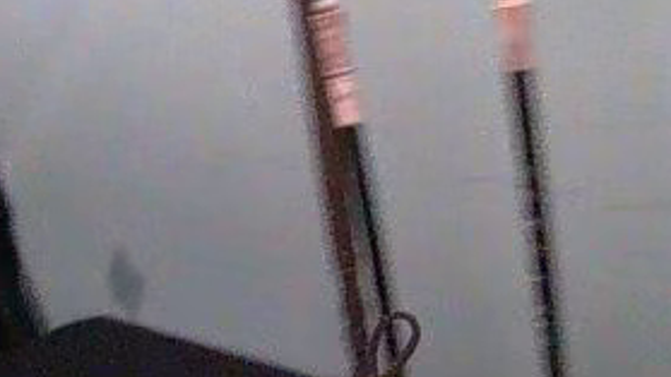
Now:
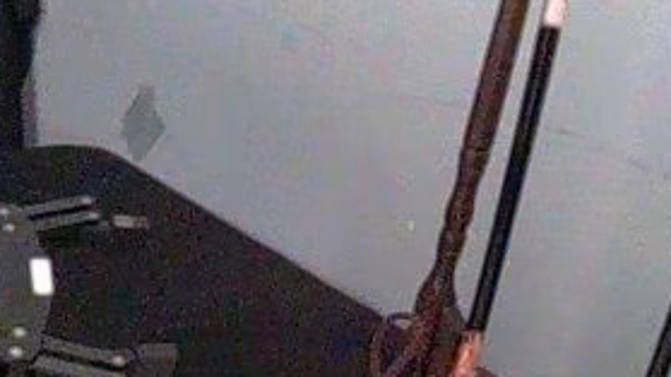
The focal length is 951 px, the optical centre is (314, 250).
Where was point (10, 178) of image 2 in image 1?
[22, 375]
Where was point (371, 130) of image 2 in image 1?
[311, 230]
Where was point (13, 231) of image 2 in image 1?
out of view
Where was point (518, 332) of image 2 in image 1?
out of view
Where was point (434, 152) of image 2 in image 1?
hidden
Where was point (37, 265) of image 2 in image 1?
out of view
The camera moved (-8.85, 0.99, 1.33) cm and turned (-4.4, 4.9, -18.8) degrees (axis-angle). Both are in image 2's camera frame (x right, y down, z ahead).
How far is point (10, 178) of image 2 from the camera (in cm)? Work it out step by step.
In image 1: (22, 375)
Lens distortion: small
Corrected for the turn = (22, 375) rotated by (4.4, -4.9, 18.8) degrees = (-81, 189)
Disparity in x = -81 - 10 = -91 px
Pixels from centre = -81 - 314 = -395 px
Depth = (focal length · move right - pixels from centre · move ahead) / disparity = (951 · (-8.85) - (-395) · 1.33) / (-91) = (-8416.35 - (-525.35)) / (-91) = -7891 / (-91) = 86.7 cm
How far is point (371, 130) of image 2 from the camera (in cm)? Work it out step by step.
In image 1: (311, 230)
Lens distortion: small
Corrected for the turn = (311, 230) rotated by (4.4, -4.9, 18.8) degrees = (249, 145)
Disparity in x = 249 - 371 = -122 px
Pixels from centre = 249 - 314 = -65 px
Depth = (focal length · move right - pixels from centre · move ahead) / disparity = (951 · (-8.85) - (-65) · 1.33) / (-122) = (-8416.35 - (-86.45)) / (-122) = -8329.9 / (-122) = 68.3 cm
